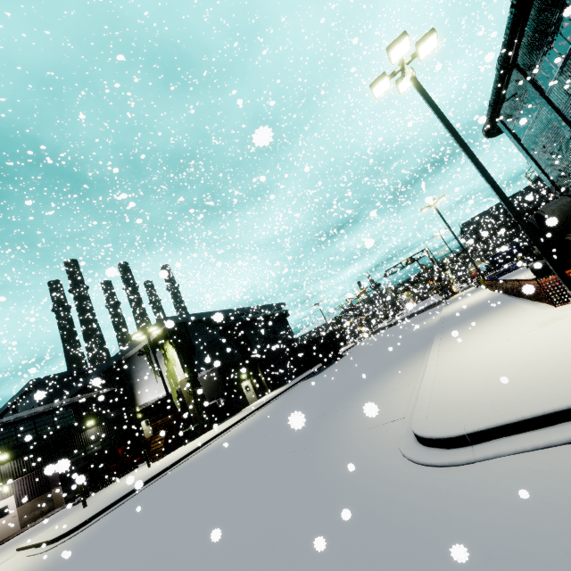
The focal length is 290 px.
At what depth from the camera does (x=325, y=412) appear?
12.0 m

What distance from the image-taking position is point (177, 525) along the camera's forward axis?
7.58 metres

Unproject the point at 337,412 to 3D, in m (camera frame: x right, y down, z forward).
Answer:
(2.01, 4.91, 11.02)

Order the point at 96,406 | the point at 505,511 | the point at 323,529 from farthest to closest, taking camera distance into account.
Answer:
the point at 96,406 > the point at 323,529 > the point at 505,511

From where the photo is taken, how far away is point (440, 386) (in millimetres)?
7426

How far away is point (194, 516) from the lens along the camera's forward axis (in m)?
7.68

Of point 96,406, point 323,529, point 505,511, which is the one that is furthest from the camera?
point 96,406

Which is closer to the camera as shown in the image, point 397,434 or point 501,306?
point 397,434

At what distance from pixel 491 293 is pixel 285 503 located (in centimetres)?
2400

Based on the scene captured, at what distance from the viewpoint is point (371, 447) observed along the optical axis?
654 cm

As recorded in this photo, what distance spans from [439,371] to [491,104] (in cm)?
2638

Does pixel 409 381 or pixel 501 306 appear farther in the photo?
pixel 501 306

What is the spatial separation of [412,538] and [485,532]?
2.72 ft

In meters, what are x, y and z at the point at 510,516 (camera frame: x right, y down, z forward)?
(2.47, 2.53, 3.13)

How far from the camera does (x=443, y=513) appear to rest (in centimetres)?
360

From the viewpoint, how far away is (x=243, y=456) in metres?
11.5

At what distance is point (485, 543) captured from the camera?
2.96 metres

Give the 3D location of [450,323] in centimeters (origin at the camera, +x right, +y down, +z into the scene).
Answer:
(1031, 237, 1788)

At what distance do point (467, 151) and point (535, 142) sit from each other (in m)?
23.7

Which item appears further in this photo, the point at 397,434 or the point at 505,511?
the point at 397,434

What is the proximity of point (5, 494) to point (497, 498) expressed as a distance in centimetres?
3284

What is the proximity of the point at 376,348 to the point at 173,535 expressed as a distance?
23520mm

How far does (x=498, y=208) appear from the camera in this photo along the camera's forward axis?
7550cm
